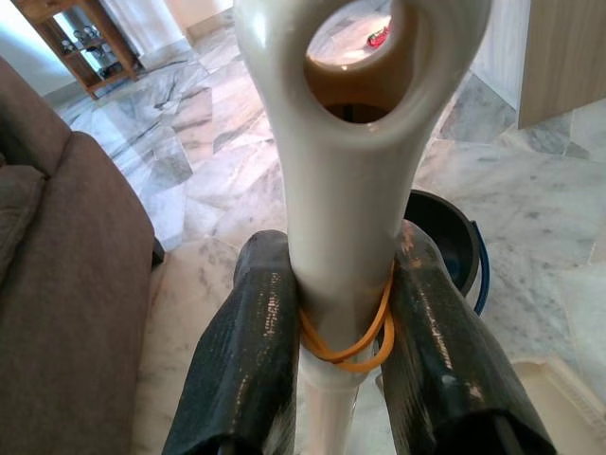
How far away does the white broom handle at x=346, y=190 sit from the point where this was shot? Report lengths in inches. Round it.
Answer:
Approximately 2 inches.
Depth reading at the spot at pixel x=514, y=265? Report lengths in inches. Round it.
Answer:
33 inches, roughly.
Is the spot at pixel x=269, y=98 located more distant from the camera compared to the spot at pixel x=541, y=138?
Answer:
no
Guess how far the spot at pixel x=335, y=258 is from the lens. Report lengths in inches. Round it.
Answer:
About 3 inches from the camera.
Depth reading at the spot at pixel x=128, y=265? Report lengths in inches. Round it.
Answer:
Depth: 37 inches.
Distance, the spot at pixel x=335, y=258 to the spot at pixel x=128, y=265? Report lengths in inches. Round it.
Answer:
Straight line: 38 inches.
